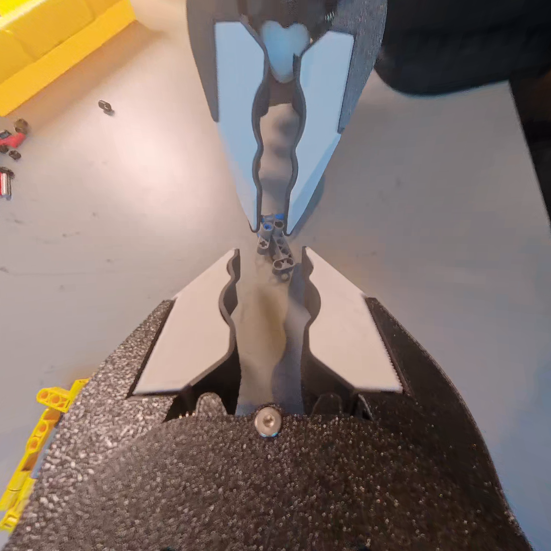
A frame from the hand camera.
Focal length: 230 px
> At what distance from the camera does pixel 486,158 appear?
7.5 in
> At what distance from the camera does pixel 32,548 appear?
1.5 in
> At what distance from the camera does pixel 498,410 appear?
5.3 in
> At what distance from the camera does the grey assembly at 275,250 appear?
6.2 in
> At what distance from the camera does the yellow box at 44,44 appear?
8.4 in
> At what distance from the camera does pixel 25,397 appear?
5.8 in
